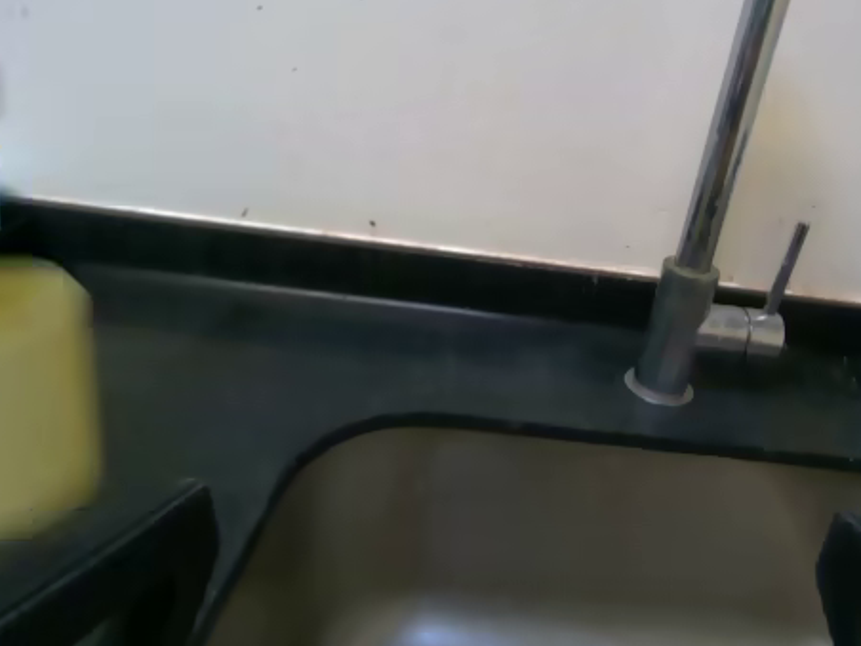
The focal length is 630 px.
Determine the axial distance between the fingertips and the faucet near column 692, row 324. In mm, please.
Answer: Looks like 287 millimeters.
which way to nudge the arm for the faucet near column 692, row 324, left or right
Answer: Hmm, right.
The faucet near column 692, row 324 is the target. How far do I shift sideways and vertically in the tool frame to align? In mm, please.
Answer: You'd move 110 millimeters to the right and 129 millimeters down.
